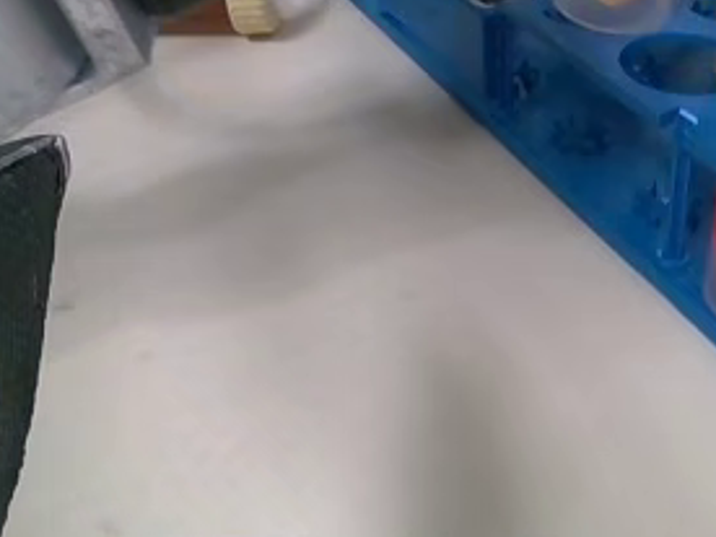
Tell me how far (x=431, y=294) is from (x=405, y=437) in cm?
4.0

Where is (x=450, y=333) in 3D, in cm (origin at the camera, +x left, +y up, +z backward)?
(-2.0, -1.3, -22.4)

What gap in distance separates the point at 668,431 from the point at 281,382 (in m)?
0.077

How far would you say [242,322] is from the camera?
22.9 centimetres

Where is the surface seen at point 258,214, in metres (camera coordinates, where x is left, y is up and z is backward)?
(0.025, 0.014, -0.258)

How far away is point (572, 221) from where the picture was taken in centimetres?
25.2

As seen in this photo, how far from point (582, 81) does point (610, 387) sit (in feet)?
0.286

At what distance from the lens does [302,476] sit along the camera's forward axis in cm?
19.9

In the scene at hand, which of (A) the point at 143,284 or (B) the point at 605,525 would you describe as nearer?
(B) the point at 605,525

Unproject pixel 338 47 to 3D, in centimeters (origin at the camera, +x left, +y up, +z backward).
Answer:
(0.6, 7.0, -32.1)

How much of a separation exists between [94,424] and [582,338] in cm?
10.3

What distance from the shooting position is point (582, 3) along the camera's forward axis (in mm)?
237

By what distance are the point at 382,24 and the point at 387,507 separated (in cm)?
17.3

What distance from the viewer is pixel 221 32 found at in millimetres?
330

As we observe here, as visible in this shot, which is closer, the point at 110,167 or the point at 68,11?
the point at 68,11

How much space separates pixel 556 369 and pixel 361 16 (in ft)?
0.533

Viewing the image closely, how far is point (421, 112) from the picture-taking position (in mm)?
290

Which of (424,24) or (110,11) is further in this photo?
(424,24)

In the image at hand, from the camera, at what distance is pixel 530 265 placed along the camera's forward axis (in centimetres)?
23.9

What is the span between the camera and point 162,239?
0.832ft

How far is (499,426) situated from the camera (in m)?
0.205

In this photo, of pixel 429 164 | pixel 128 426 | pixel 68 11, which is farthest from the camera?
pixel 429 164

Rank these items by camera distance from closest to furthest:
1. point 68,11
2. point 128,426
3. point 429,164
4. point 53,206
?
point 53,206
point 68,11
point 128,426
point 429,164
